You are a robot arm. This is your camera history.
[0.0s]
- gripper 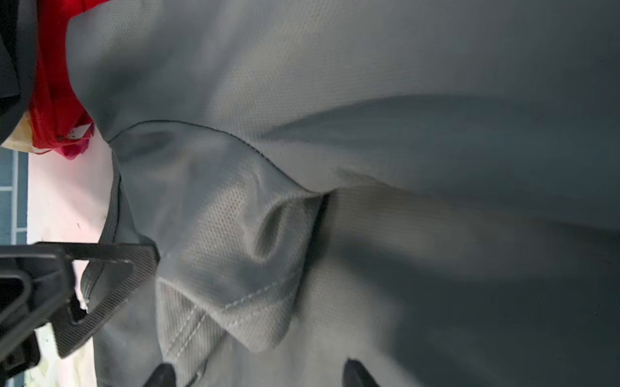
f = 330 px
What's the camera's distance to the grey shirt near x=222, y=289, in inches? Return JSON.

{"result_in": 4.8}

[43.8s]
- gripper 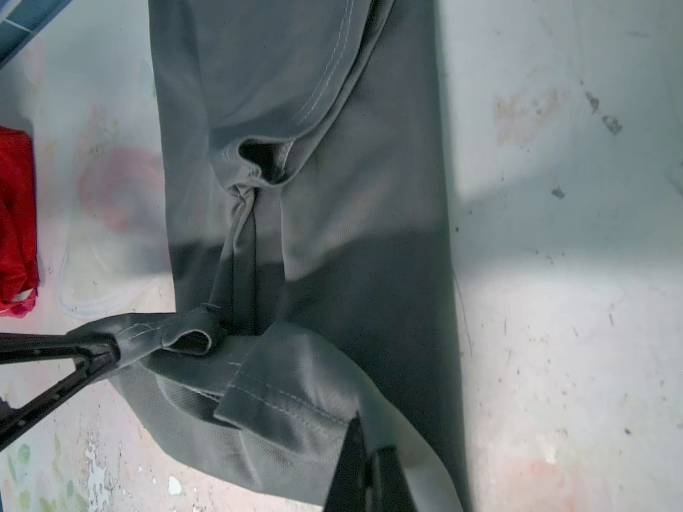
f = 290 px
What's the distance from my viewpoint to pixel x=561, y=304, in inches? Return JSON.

{"result_in": 5.1}

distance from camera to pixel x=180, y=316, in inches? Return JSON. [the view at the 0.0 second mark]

{"result_in": 5.7}

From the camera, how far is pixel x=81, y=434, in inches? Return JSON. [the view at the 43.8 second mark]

{"result_in": 14.4}

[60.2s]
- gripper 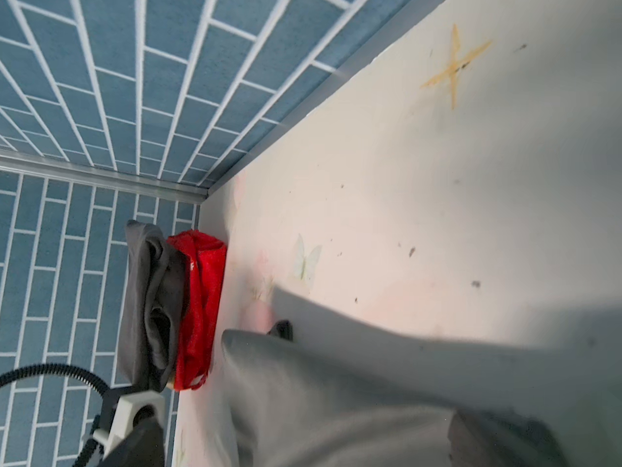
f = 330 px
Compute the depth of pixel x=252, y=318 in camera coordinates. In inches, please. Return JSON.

{"result_in": 13.1}

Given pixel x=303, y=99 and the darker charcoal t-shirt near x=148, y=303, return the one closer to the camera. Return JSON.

{"result": "pixel x=303, y=99"}

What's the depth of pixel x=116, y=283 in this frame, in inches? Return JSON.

{"result_in": 27.3}

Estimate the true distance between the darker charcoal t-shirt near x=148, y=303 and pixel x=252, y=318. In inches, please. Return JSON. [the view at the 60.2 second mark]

{"result_in": 6.7}

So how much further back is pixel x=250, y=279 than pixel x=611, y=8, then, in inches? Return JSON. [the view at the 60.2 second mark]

{"result_in": 10.1}

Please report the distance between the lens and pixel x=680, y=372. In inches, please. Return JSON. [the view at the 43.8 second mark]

{"result_in": 4.3}

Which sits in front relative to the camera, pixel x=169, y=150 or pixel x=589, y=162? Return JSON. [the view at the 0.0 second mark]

{"result": "pixel x=589, y=162"}

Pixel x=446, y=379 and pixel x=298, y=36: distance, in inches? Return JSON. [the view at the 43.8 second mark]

{"result_in": 8.2}

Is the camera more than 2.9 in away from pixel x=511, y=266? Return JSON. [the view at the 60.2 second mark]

{"result": true}

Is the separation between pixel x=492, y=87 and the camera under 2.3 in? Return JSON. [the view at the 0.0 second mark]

{"result": false}

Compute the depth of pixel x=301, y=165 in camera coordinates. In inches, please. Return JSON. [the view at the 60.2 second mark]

{"result_in": 10.7}

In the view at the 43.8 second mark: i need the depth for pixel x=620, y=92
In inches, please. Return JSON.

{"result_in": 4.6}

